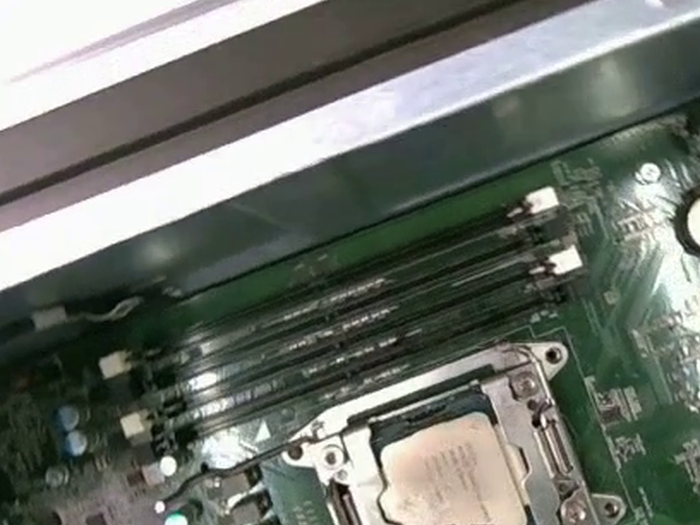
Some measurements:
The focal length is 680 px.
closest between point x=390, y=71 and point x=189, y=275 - Point x=390, y=71
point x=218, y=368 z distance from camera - 23.9 cm
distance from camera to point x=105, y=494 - 24.4 cm
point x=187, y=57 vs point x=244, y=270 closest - Point x=187, y=57
